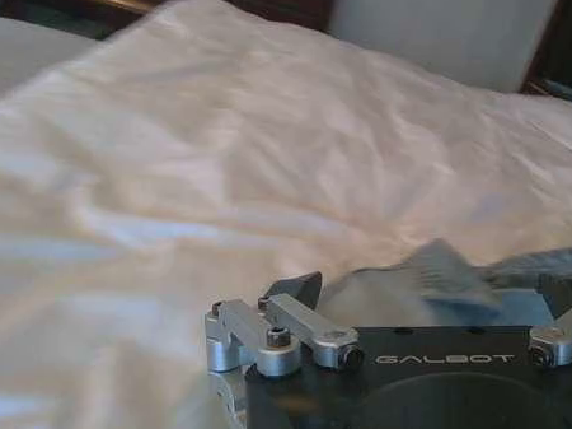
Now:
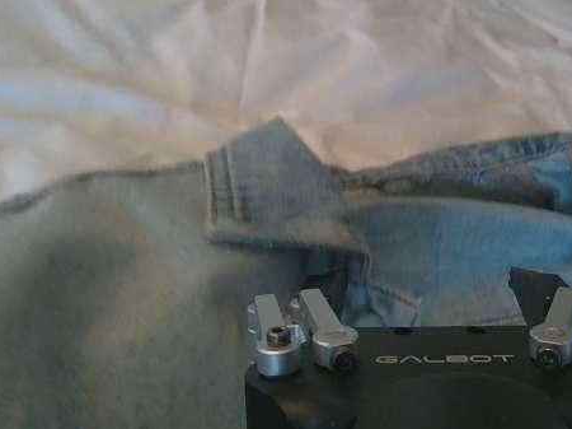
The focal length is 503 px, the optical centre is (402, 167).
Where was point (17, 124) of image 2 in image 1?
[275, 239]
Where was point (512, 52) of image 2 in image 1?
[548, 172]
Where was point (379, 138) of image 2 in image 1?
[472, 245]
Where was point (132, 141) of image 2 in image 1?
[333, 250]
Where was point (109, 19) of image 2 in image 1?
[289, 162]
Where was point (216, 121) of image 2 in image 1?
[370, 234]
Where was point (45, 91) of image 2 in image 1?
[278, 216]
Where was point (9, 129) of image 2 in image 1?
[272, 242]
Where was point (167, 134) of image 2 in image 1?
[349, 244]
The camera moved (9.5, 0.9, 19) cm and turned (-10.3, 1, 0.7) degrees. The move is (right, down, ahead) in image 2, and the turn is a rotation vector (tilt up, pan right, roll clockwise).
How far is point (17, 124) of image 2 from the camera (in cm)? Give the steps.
Match in image 1: (275, 239)
Lens distortion: too large to triangulate
Estimated depth ≈ 29.0 cm
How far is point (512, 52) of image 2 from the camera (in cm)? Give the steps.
Match in image 1: (548, 172)
Lens distortion: small
With the camera's turn undone = (548, 172) rotated by (10.3, -1, -0.7) degrees = (540, 79)
Parallax in x = 540 - 512 = 28 px
Pixels from centre = 540 - 402 = 138 px
Depth = (focal length × move right - pixels from centre × move ahead) / parallax = (503 × 9.5 - 138 × 19) / 28 = (4778.5 - 2622) / 28 = 2156.5 / 28 = 77.0 cm
